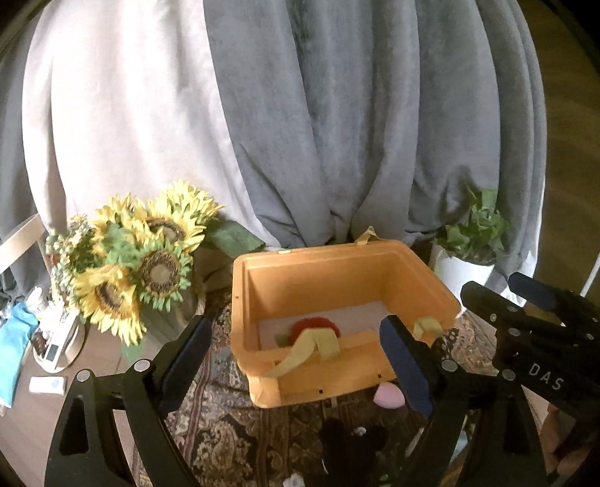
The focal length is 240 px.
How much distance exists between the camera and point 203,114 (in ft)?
1.10

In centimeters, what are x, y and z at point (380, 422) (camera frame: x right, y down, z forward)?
(11.6, 25.1, 24.6)

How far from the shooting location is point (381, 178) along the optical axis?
1.212 feet

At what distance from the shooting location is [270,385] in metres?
0.24

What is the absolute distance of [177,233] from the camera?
0.27 metres

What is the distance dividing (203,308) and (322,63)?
1.387 feet

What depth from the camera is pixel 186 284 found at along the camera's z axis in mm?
211

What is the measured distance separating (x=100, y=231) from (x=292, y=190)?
0.30 metres

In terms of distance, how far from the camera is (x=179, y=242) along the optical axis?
24.6cm

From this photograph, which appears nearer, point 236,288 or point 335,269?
point 236,288

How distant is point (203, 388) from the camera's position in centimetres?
29.0

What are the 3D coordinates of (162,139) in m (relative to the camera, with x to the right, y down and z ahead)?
(-0.224, -0.174, 0.311)

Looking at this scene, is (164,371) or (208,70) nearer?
(164,371)

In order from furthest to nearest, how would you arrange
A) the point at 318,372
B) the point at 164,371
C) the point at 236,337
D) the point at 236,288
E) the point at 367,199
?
the point at 367,199 > the point at 236,288 > the point at 318,372 > the point at 236,337 > the point at 164,371

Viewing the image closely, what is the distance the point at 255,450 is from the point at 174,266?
0.26 m

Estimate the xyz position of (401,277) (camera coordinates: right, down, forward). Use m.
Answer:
(0.177, 0.058, 0.380)

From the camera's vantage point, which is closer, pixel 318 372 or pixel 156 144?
pixel 318 372

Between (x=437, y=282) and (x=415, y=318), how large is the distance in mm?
78

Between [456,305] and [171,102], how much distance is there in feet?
1.64

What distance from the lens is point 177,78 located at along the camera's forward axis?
25.7cm

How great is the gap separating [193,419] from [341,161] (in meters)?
0.47

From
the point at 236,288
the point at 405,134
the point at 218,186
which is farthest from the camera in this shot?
the point at 218,186

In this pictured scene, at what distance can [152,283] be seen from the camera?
0.657 ft
